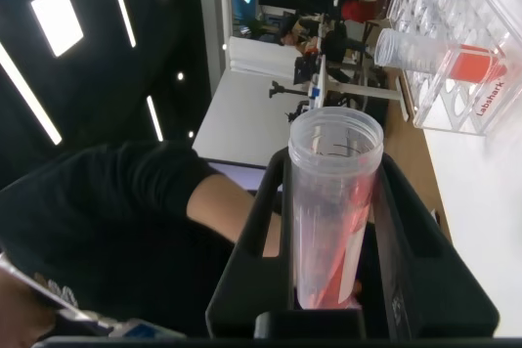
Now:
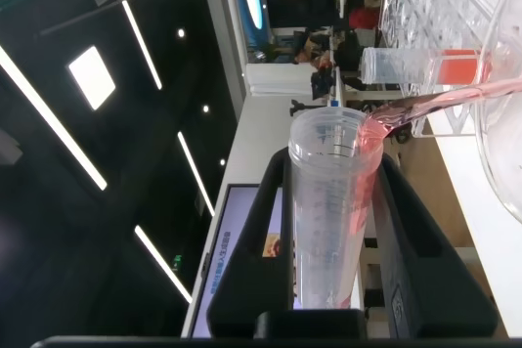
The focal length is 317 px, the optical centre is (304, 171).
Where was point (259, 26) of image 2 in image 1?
[247, 0]
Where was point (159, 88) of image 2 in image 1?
[133, 46]
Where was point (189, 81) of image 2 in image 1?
[166, 44]
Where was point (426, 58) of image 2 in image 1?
[442, 48]
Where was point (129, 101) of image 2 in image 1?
[98, 54]
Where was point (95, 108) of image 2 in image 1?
[57, 54]
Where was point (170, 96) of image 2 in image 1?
[143, 57]
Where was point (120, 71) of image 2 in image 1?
[91, 20]
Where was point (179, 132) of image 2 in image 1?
[148, 96]
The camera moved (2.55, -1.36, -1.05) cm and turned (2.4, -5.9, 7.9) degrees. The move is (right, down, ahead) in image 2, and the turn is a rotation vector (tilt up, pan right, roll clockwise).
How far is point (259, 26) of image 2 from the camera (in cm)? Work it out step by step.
In image 1: (247, 0)
Lens distortion: small
With the camera's turn undone = (247, 0) rotated by (-2.4, 5.9, -7.9) degrees = (260, 26)
Disparity in x = 260 − 259 = 1 px, too small to triangulate
Depth ≈ 477.3 cm
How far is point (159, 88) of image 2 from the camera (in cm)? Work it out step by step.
In image 1: (133, 46)
Lens distortion: small
With the camera's turn undone = (133, 46) rotated by (-2.4, 5.9, -7.9) degrees = (162, 88)
Disparity in x = 162 − 159 = 3 px, too small to triangulate
Depth ≈ 465.7 cm
